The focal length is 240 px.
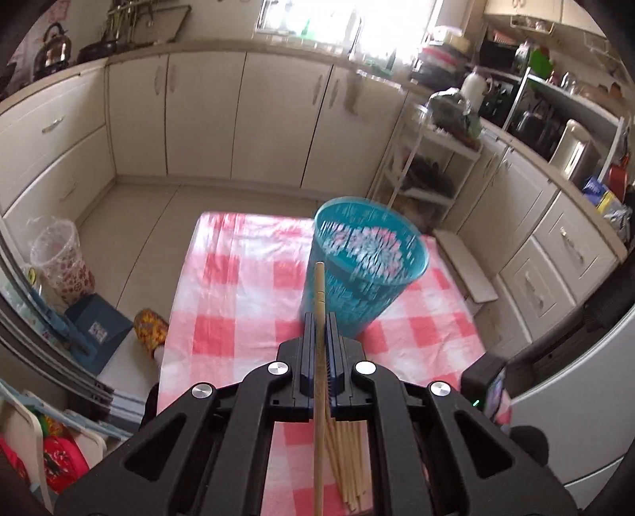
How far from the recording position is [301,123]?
1.001 metres

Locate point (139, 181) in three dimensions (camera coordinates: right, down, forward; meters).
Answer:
(-1.014, -0.438, 1.080)

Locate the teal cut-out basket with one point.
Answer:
(369, 269)

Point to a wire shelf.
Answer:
[429, 166]

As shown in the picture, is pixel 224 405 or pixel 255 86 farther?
pixel 255 86

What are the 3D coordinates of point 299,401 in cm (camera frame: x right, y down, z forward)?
(-0.5, 4.5, 6.7)

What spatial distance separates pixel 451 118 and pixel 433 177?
367 mm

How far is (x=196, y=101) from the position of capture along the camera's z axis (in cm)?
84.4

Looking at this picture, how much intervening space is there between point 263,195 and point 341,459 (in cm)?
125.0

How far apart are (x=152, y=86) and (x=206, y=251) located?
40.81 inches

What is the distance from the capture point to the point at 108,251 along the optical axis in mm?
781

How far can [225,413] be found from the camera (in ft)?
0.198

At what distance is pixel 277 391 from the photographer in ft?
0.232

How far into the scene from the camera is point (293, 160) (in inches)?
44.92

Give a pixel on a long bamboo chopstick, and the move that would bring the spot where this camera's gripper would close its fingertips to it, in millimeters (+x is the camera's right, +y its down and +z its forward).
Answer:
(320, 285), offset (3, -19, 10)

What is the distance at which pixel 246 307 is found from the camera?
1.087 feet

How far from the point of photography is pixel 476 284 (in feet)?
2.572

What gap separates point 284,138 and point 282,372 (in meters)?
1.157

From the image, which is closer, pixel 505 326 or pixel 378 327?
pixel 378 327

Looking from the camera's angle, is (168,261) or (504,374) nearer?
(504,374)

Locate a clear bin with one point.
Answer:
[60,257]
